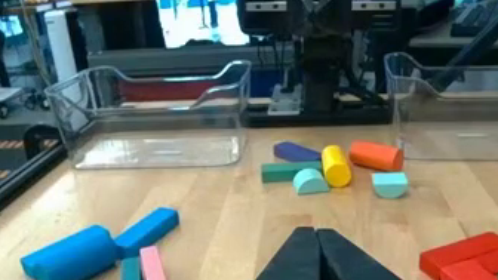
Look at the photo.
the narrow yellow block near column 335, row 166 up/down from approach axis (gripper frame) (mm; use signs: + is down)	+114
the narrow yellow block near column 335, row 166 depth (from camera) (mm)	515
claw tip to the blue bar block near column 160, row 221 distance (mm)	361
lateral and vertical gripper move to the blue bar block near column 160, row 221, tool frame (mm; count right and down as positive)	[-116, +141]
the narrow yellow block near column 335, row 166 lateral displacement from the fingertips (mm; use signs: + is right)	+56
